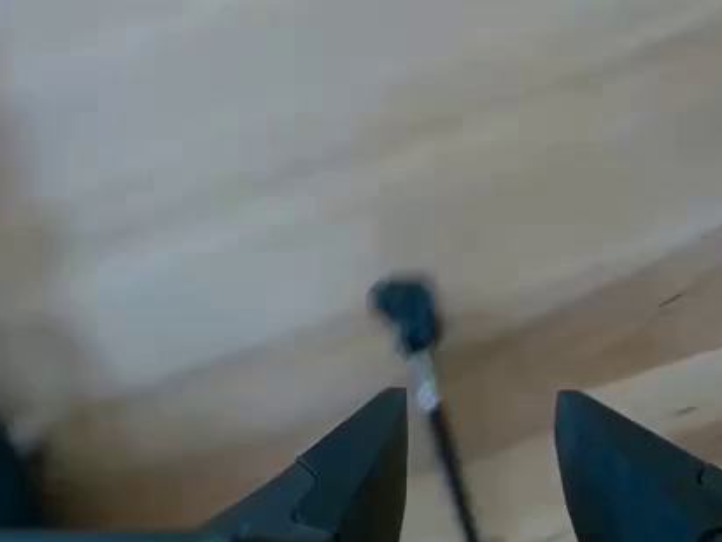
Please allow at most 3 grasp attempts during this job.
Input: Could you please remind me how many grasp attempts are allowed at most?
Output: 3 grasp attempts
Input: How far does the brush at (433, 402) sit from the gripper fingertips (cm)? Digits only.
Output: 11.2
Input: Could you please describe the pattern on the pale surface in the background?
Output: It has wood-like grain, with streaks of light and darker tan running diagonally.
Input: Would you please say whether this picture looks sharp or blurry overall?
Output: The picture looks blurry overall, with soft edges in much of the view.
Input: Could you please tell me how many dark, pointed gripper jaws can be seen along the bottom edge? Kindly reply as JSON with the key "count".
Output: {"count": 2}
